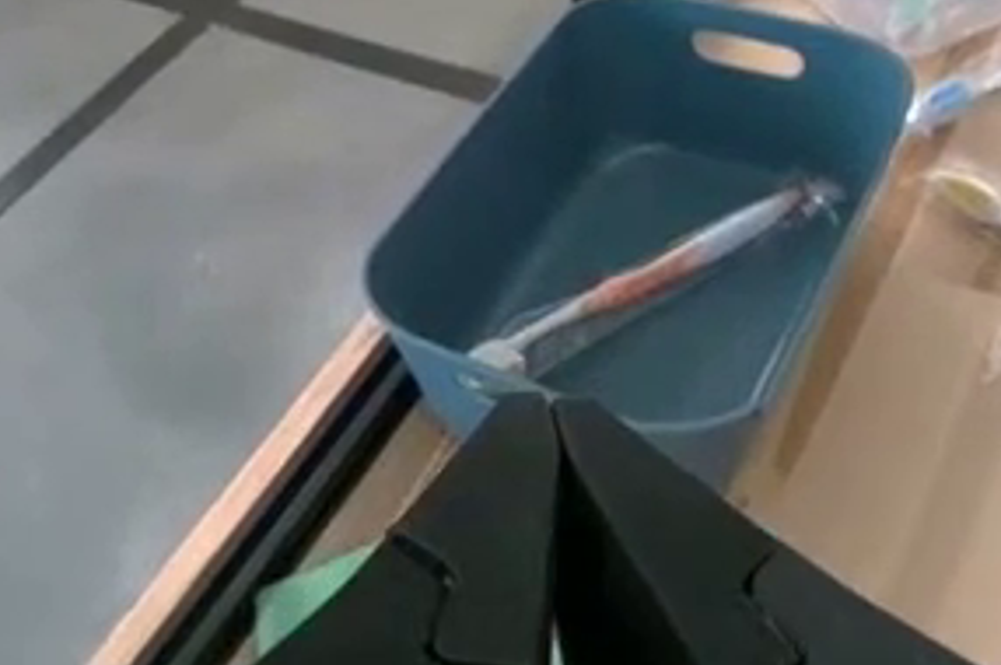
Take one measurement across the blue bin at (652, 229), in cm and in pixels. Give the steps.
True span ≈ 15.3 cm
Opposite edges: (460, 139), (812, 310)
Span in the image = √((812 - 460)² + (310 - 139)²) = 391 px
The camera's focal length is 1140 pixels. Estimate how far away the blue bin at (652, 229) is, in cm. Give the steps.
Depth = focal length · true span / span in the image = 1140 · 15.3 / 391 = 44.6 cm
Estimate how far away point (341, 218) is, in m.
1.751
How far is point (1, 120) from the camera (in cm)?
204.9
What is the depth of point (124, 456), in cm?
150.0
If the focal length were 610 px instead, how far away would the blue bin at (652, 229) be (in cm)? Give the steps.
Depth = focal length · true span / span in the image = 610 · 15.3 / 391 = 23.9 cm
